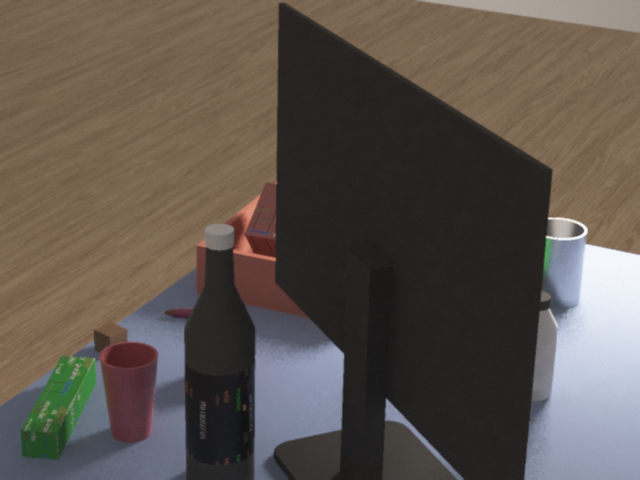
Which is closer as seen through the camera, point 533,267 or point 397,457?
point 533,267

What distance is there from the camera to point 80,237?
4.201 m

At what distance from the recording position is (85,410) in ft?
5.873

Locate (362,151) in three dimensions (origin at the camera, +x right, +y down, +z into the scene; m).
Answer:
(0.044, -0.092, 1.549)

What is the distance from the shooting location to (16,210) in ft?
14.338

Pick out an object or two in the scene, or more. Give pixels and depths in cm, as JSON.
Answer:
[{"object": "box", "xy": [58, 408], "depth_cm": 172.2}, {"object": "cube", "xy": [109, 336], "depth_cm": 190.2}]

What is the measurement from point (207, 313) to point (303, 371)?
362 mm

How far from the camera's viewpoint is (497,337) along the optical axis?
1.340 meters

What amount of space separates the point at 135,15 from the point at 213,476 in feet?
16.298

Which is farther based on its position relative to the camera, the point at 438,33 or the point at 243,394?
the point at 438,33

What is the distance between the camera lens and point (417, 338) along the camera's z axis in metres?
1.492

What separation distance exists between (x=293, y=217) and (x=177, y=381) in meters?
0.273

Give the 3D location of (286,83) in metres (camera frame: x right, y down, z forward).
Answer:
(-0.039, -0.180, 1.714)

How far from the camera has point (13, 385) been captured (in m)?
3.417

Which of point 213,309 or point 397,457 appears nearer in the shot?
point 213,309

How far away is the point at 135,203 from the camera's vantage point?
4442mm

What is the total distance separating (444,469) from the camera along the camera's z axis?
167.0 cm

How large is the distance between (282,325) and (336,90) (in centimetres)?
50.8
